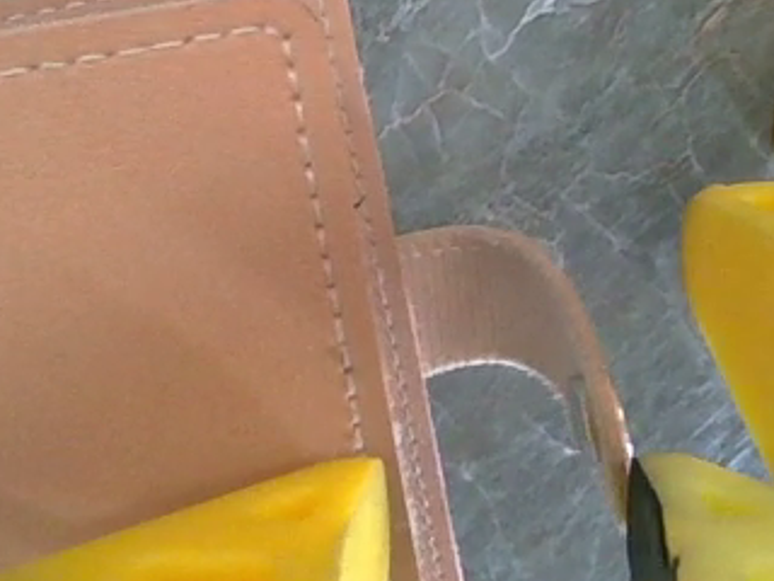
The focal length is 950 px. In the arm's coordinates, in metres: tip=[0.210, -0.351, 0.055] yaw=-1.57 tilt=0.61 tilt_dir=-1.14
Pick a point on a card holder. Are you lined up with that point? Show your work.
Card holder: pixel (25, 301)
Going straight down, the gripper lands at: (378, 389)
Gap right in the image ≈ -0.039 m
Gap up in the image ≈ 0.022 m
Image right, in the arm's axes = (cos(yaw), sin(yaw)) = (cos(-1.57), sin(-1.57)) = (0.001, -1.000)
Image up, in the arm's axes = (-sin(yaw), cos(yaw)) = (1.000, 0.001)
Move = gap right × image right + gap up × image up = -0.039 × (0.001, -1.000) + 0.022 × (1.000, 0.001) = (0.022, 0.039) m
Goal = tip + move = (0.210, -0.351) + (0.022, 0.039) = (0.232, -0.312) m
Length of the move = √(0.022² + 0.039²) = 0.045 m
Lined up (within 0.02 m)? 0.045 ≥ 0.02, so no
